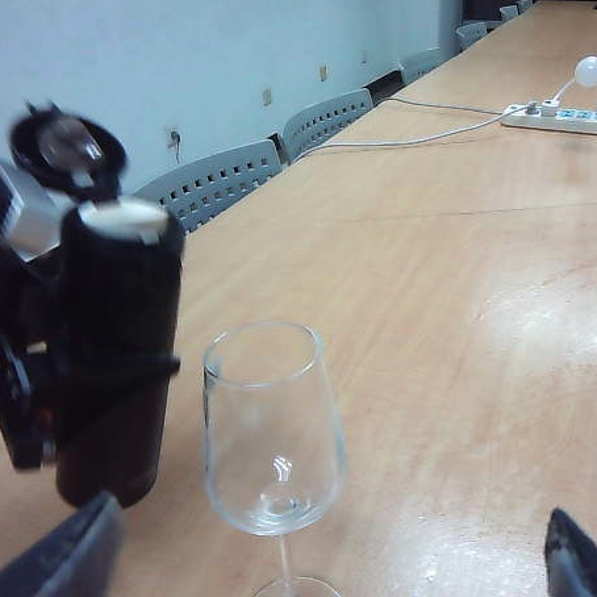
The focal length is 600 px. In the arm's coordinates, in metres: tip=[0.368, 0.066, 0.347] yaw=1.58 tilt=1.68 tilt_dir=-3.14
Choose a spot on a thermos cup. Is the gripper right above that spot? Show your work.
Thermos cup: at (113, 347)
Going straight down, the gripper lands: below the image
Error right in the image ~ -0.151 m
Error up in the image ~ 0.210 m
Image right, in the arm's axes = (cos(yaw), sin(yaw)) = (cos(1.58), sin(1.58)) = (-0.009, 1.000)
Image up, in the arm's axes = (-sin(yaw), cos(yaw)) = (-1.000, -0.009)
Move = error right * image right + error up * image up = -0.151 * (-0.009, 1.000) + 0.210 * (-1.000, -0.009) = (-0.209, -0.153) m
New position = tip + move = (0.368, 0.066) + (-0.209, -0.153) = (0.159, -0.087) m
Distance to move = sqrt((-0.209)**2 + (-0.153)**2) = 0.259 m
Lined up (within 0.02 m)? 0.259 >= 0.02, so no
